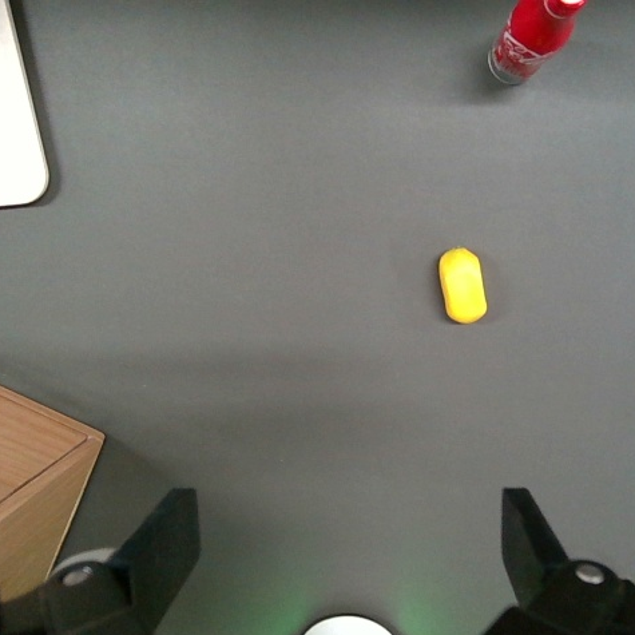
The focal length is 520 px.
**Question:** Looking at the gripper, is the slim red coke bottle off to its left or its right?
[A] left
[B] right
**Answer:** [B] right

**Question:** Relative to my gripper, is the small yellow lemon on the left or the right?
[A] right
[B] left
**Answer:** [A] right

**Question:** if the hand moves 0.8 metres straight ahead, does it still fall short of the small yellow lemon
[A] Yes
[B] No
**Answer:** [B] No

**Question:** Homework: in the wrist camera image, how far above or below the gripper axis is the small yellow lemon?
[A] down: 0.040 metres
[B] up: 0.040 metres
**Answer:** [B] up: 0.040 metres

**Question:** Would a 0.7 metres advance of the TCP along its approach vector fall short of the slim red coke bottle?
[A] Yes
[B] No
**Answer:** [B] No

